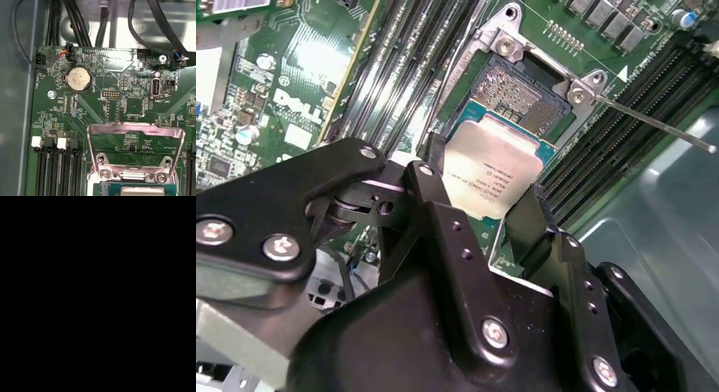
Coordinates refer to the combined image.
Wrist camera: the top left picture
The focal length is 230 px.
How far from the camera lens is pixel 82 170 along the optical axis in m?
0.196

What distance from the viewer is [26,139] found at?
204 millimetres

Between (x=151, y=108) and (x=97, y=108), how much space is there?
0.046 metres

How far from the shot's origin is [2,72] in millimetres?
170

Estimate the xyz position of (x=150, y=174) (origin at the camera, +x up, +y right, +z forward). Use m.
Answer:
(-0.062, 0.043, 0.183)

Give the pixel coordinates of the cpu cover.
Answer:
(136, 127)

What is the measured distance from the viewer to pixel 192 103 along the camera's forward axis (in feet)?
0.625

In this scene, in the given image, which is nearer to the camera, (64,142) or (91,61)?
(64,142)

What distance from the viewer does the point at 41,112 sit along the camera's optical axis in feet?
0.689

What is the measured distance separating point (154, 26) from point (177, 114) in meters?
0.087

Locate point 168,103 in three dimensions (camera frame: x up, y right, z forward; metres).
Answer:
(-0.004, 0.060, 0.194)

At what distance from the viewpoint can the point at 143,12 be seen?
22.2cm

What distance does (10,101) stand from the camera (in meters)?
0.181

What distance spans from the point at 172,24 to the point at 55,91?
4.89 inches

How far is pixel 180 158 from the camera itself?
18.5 cm

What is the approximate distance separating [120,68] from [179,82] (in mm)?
53

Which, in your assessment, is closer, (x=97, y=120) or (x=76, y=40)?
(x=97, y=120)

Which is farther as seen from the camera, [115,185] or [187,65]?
[187,65]
